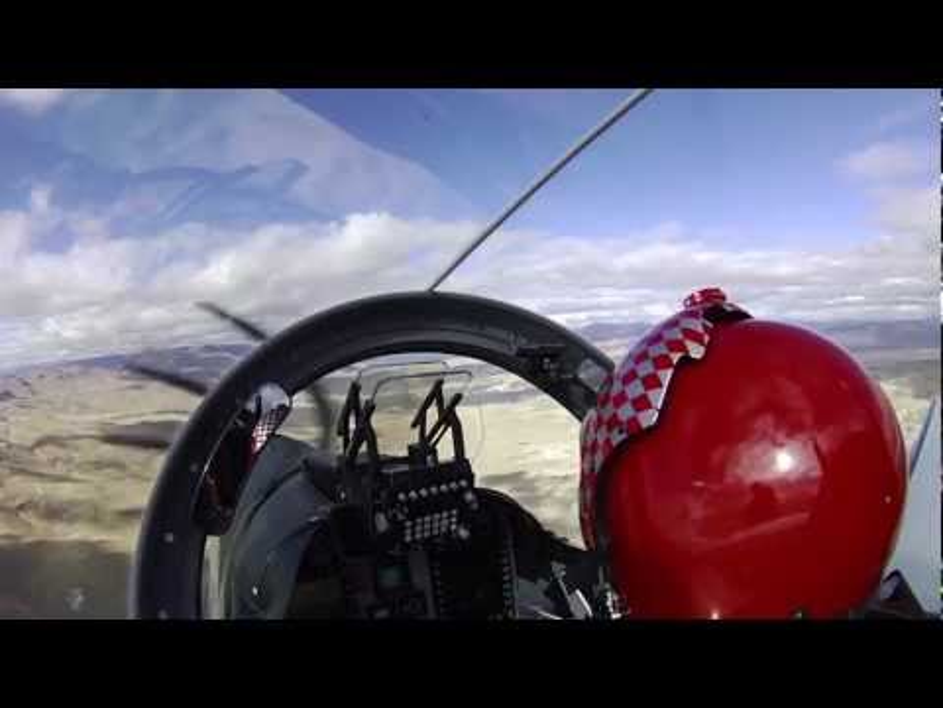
1. Quick one: is the red helmet under 13 cm wide? Reply YES or NO.
NO
2. Give me the depth of the red helmet.
Depth: 78.2 cm.
